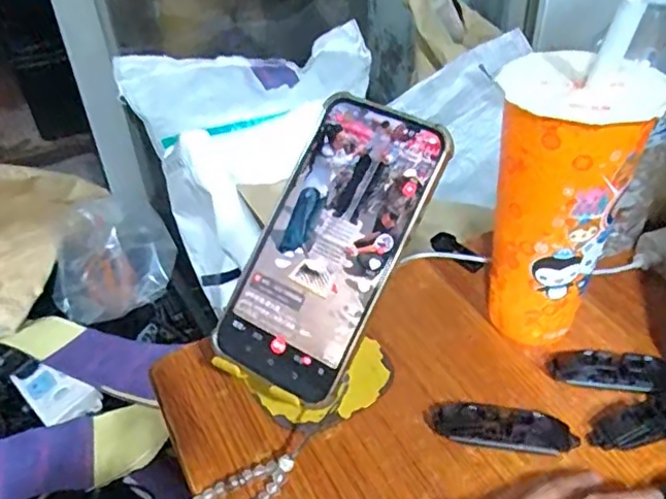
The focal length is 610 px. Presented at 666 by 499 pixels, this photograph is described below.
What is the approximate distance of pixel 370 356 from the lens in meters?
0.415

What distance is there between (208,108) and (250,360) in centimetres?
72.4

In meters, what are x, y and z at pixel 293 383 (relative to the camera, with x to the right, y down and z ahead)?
(-0.022, 0.073, 0.334)

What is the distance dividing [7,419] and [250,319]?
2.036ft

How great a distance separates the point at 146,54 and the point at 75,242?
1.100ft

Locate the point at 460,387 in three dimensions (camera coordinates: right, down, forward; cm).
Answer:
(8.3, 9.0, 39.7)

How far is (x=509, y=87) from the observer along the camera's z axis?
33.2 cm

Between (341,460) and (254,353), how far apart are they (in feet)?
0.265

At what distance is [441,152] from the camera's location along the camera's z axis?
0.333 meters

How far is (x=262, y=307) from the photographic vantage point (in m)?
0.349

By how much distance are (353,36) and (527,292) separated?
2.644 ft

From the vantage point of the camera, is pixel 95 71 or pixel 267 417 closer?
pixel 267 417

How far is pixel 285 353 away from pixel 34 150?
1.995 meters

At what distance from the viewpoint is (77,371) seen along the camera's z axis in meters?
0.822

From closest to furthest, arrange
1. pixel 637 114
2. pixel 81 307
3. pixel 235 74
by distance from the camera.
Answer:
pixel 637 114, pixel 81 307, pixel 235 74

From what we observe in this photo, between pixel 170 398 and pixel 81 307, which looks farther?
pixel 81 307

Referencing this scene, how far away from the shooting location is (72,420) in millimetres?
779

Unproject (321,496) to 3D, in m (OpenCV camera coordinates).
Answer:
(-0.007, 0.136, 0.335)

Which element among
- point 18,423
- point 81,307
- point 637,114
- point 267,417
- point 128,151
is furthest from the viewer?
point 128,151

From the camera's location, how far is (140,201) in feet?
3.431

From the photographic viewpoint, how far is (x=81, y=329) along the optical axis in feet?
2.933

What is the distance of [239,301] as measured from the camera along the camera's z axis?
0.354m

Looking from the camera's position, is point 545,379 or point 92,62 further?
point 92,62
